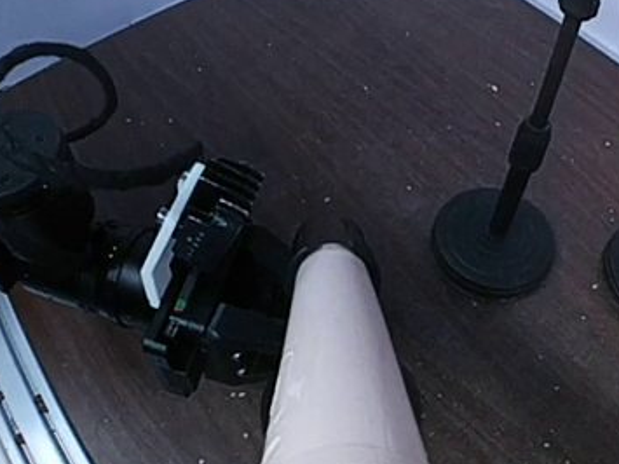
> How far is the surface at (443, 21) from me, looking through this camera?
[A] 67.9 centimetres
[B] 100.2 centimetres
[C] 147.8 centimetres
A
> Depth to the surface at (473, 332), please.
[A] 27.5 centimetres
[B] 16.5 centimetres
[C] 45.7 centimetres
C
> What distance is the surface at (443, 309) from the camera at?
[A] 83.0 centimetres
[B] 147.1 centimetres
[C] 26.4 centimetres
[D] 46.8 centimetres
D
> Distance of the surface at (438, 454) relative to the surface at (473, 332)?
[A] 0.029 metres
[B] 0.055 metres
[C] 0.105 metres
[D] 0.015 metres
C
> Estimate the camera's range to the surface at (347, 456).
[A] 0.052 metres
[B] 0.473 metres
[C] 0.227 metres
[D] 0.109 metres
D
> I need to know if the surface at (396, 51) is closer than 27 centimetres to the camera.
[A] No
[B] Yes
A
